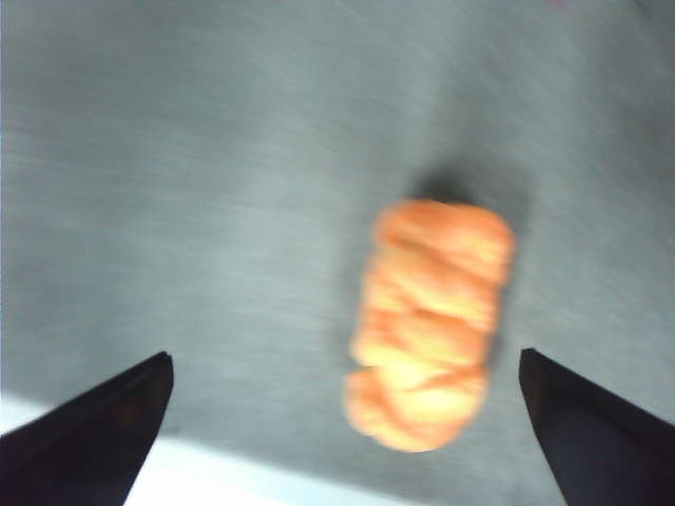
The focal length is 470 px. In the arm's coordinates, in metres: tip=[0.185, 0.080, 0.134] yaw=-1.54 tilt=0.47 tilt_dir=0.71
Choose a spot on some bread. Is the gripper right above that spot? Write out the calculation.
Bread: at (431, 326)
Spot straight below the gripper: (407, 318)
Gap right in the image ≈ 0.011 m
Gap up in the image ≈ -0.003 m
Image right, in the arm's axes = (cos(yaw), sin(yaw)) = (cos(-1.54), sin(-1.54)) = (0.031, -1.000)
Image up, in the arm's axes = (-sin(yaw), cos(yaw)) = (1.000, 0.031)
Move = gap right × image right + gap up × image up = 0.011 × (0.031, -1.000) + (-0.003) × (1.000, 0.031) = (-0.003, -0.011) m
Goal = tip + move = (0.185, 0.080) + (-0.003, -0.011) = (0.182, 0.069) m
Distance to move = √((-0.003)² + (-0.011)²) = 0.011 m
Lined up (within 0.02 m)? 0.011 < 0.02, so yes
